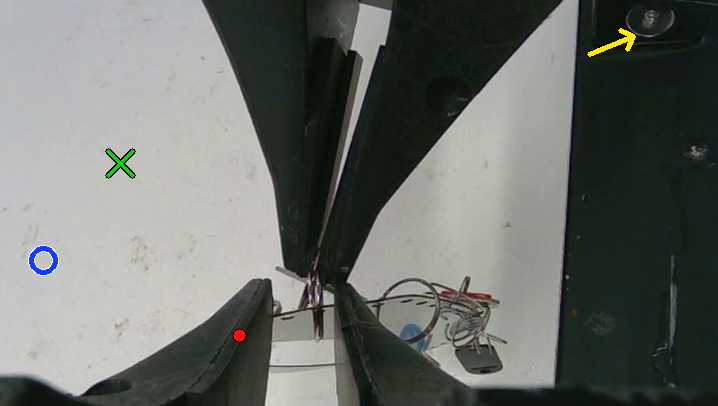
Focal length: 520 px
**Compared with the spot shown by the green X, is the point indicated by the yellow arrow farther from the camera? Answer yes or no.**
no

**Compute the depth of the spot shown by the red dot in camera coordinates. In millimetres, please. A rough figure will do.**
100

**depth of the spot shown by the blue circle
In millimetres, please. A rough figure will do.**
482

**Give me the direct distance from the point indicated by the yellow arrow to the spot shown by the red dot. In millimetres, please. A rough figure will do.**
397

